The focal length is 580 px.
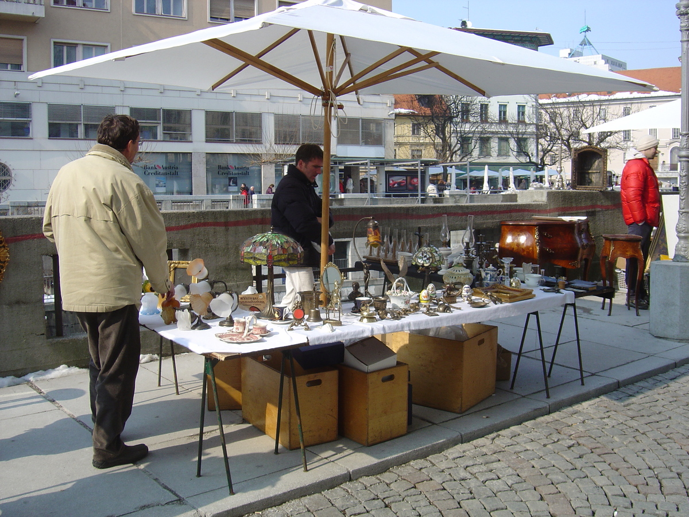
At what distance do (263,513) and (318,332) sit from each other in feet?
3.23

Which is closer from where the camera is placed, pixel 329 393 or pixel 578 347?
pixel 329 393

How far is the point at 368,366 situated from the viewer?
3.62 metres

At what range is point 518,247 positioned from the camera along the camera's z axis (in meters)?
7.39

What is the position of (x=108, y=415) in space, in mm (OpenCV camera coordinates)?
(-1320, 879, 3229)

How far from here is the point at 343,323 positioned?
3.56 m

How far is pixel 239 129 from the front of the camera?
3306 cm

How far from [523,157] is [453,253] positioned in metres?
56.1

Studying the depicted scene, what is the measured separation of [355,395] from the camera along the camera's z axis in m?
3.69

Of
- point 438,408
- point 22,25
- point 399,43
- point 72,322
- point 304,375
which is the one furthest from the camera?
point 22,25

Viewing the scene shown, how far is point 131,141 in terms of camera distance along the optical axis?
3.37 meters

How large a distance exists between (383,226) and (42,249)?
370 centimetres

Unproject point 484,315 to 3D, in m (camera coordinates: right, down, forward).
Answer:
(0.97, 0.39, 3.98)

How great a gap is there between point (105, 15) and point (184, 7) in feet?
14.4

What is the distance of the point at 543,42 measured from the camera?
6350cm

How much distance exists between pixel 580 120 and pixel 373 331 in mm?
51032

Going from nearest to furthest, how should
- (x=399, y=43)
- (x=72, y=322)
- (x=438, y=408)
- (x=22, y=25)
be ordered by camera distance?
(x=399, y=43)
(x=438, y=408)
(x=72, y=322)
(x=22, y=25)

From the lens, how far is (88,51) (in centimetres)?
3145

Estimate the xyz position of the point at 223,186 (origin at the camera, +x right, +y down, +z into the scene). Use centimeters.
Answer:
(-686, -409, 3272)

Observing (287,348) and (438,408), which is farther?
(438,408)

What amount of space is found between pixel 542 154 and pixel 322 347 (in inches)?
2390

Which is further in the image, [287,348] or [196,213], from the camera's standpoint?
[196,213]

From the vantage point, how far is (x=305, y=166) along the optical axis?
15.1 feet
